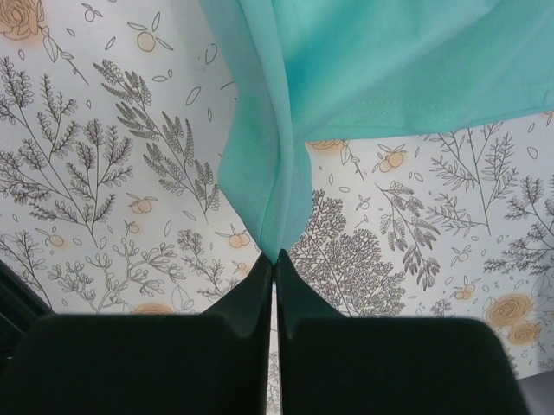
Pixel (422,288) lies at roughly 27.6 cm from the camera.
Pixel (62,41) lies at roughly 17.4 cm from the camera.
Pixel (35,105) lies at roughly 18.8 cm from the camera.
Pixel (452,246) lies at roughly 25.6 cm from the camera.
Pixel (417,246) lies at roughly 25.4 cm from the camera.
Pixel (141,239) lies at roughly 23.6 cm from the camera.
